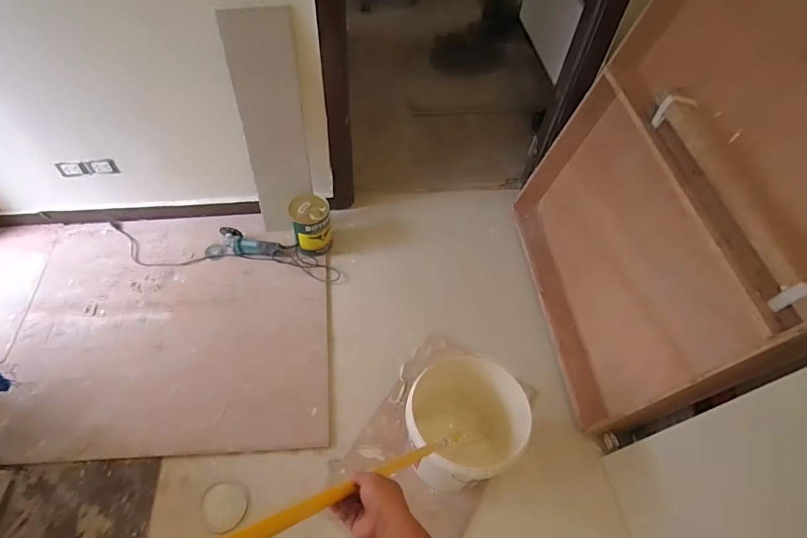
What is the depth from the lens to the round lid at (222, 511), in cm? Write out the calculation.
Edges: (224, 481), (224, 533)
Physical span across the view: about 16.0 cm
Span in pixels = 533 - 481 = 52 px
Focal length: about 430 px
Distance = focal length * physical span / span in pixels = 430 * 16.0 / 52 = 132.3 cm
